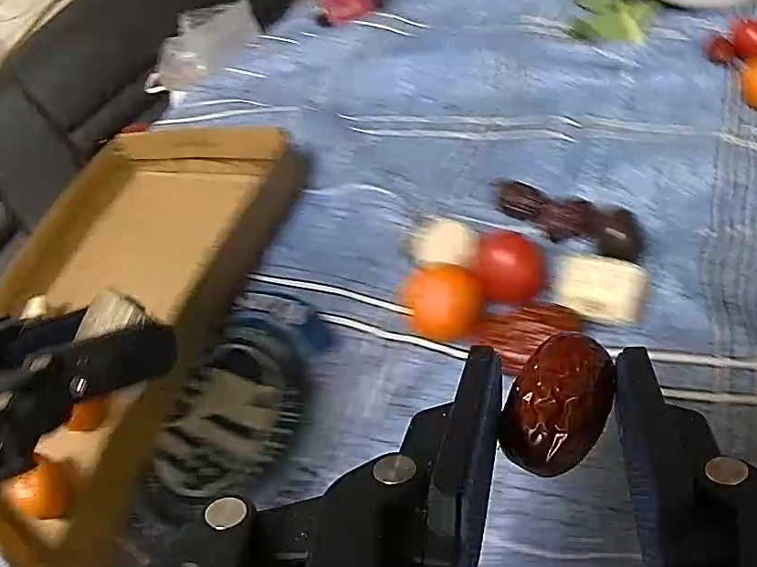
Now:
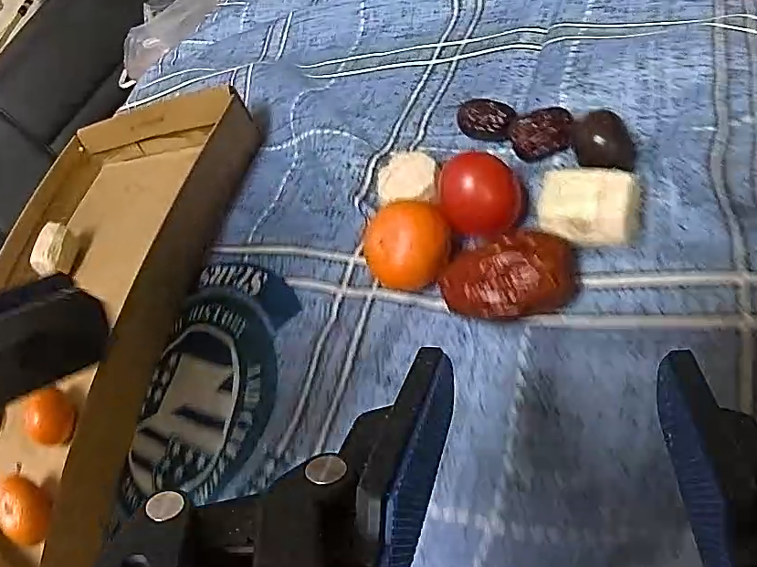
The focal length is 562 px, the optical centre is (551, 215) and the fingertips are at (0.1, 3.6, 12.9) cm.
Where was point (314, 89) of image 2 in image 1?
[358, 143]
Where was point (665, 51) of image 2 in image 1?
[678, 158]
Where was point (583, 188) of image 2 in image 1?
[598, 275]
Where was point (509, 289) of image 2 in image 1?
[528, 351]
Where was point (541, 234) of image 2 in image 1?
[559, 308]
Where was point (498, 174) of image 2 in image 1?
[527, 253]
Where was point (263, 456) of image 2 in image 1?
[297, 468]
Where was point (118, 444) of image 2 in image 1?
[144, 438]
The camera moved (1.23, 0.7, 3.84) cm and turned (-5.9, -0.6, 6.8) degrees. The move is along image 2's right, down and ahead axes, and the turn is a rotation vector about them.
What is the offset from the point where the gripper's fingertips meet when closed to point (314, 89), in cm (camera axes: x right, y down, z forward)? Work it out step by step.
Match in image 1: (358, 143)
Lens distortion: too large to triangulate
Depth by eye ≈ 30.3 cm
Right of the camera ≈ -13.9 cm
Down from the camera ≈ -7.4 cm
Offset = (right, down, depth) - fingertips = (-13.9, -7.4, 30.3) - (0.1, 3.6, 12.9) = (-14.0, -11.0, 17.4) cm
Would the fingertips close on that exact spot? no
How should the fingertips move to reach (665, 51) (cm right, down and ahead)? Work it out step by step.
Match in image 1: (678, 158)
Lens distortion: too large to triangulate
Depth by eye ≈ 23.5 cm
Right of the camera ≈ 5.0 cm
Down from the camera ≈ -7.2 cm
Offset = (right, down, depth) - fingertips = (5.0, -7.2, 23.5) - (0.1, 3.6, 12.9) = (4.9, -10.8, 10.6) cm
Would the fingertips close on that exact spot? no
